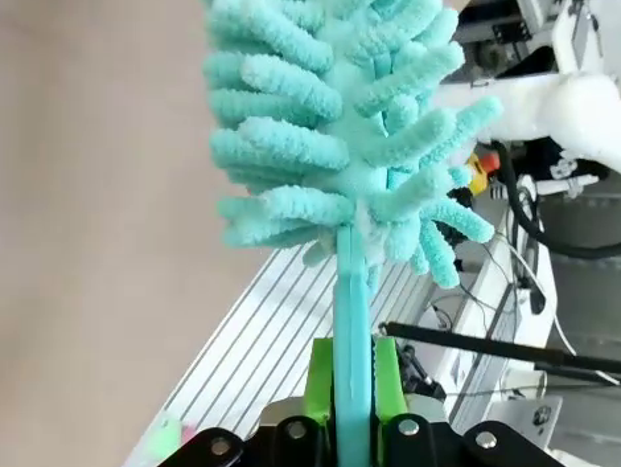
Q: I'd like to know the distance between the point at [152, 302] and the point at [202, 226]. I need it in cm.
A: Roughly 8.3 centimeters.
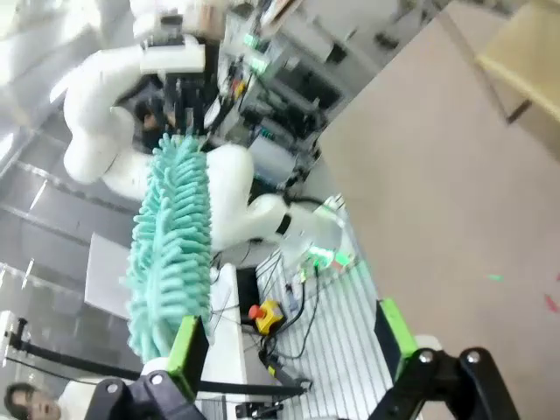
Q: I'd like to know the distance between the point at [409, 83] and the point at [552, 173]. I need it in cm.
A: Roughly 41.0 centimeters.
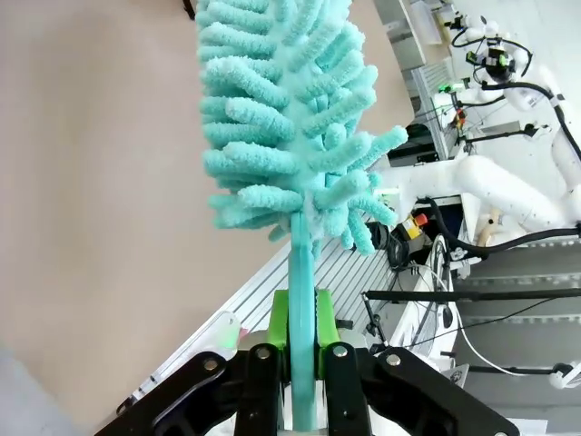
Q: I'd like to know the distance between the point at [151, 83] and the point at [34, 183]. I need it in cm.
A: Roughly 18.9 centimeters.
